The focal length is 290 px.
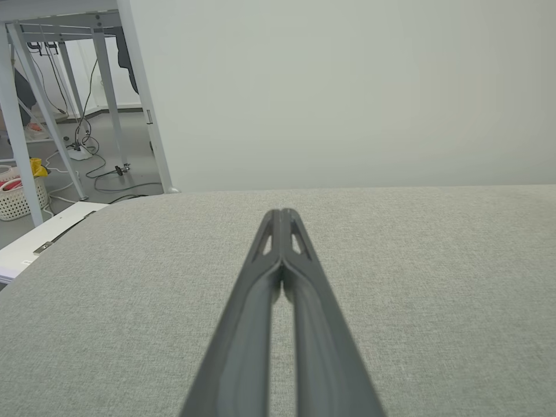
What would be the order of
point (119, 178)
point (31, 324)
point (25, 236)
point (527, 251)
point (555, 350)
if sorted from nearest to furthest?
point (555, 350) → point (31, 324) → point (527, 251) → point (25, 236) → point (119, 178)

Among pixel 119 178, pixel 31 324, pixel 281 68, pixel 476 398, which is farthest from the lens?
pixel 119 178

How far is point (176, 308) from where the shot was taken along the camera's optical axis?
0.901ft

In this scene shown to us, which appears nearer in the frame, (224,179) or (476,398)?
(476,398)

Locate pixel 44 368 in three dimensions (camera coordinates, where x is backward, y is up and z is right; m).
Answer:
(-0.227, -0.135, -0.196)

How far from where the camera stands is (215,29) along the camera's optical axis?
1.851 ft

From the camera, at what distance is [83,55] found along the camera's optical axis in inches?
96.07

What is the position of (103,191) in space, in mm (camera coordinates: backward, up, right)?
(-1384, 86, -877)

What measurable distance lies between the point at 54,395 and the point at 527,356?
36.8cm

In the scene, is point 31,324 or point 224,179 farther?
point 224,179

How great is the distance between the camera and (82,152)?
1835mm

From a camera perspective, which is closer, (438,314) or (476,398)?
(476,398)

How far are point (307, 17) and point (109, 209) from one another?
0.52 m

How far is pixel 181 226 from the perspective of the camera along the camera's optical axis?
0.40 metres

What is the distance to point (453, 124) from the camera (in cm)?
62.8

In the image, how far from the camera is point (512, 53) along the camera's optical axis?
545 mm

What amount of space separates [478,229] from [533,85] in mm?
456

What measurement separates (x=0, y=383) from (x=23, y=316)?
7.7 centimetres

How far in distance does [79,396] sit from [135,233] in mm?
220

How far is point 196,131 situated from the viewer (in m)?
0.69

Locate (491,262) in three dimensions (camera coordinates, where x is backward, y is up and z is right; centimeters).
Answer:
(-30.2, -5.8, 22.7)

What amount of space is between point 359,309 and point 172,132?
0.62 metres

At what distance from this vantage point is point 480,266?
0.983 ft
